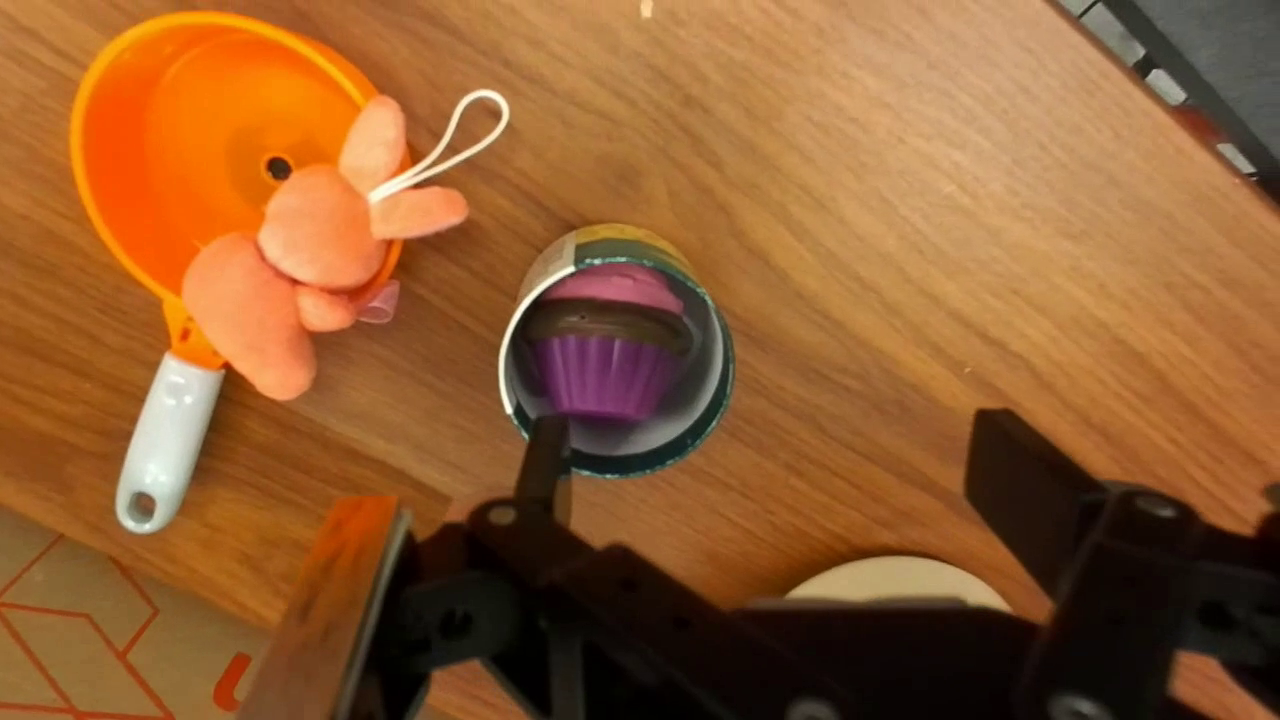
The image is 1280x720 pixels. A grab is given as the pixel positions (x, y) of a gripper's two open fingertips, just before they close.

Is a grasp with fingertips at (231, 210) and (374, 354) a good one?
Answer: Yes

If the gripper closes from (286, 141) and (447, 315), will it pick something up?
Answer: Yes

